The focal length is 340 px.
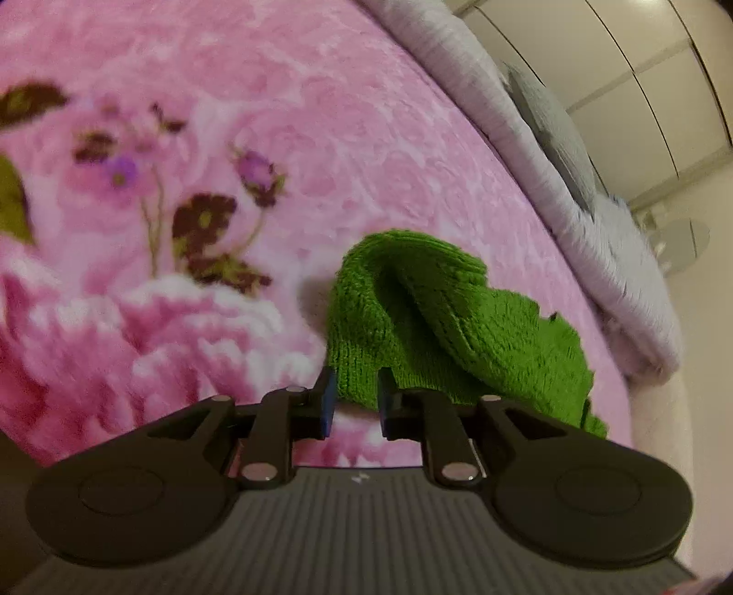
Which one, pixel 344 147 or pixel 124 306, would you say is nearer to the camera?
pixel 124 306

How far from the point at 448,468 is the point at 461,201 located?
0.466 meters

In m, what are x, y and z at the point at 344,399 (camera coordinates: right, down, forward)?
(-0.010, 0.064, 0.198)

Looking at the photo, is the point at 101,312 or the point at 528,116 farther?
the point at 528,116

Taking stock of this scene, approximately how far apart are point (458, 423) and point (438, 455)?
0.058 ft

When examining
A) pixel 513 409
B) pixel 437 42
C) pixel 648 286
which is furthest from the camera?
pixel 648 286

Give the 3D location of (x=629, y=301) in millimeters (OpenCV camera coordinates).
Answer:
(868, 28, 851)

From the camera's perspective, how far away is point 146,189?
6.06 inches

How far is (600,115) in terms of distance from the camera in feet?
5.290

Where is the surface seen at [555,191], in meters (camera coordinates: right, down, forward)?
(0.505, -0.263, 0.755)

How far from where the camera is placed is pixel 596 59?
136.7 centimetres

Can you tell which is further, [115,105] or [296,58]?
[296,58]

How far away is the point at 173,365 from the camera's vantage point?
13.7cm

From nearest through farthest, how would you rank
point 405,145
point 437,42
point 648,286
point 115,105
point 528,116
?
point 115,105 → point 405,145 → point 437,42 → point 528,116 → point 648,286

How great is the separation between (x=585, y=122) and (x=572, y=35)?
2.002ft

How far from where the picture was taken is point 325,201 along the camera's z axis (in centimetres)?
25.8

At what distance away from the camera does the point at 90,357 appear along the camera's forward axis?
0.111 metres

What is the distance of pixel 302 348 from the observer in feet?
0.631

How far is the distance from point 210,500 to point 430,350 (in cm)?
20.4

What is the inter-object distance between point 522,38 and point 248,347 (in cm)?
231.1

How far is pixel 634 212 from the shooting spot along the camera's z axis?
1.848m

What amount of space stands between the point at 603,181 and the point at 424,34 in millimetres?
2102

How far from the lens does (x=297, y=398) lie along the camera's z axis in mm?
100
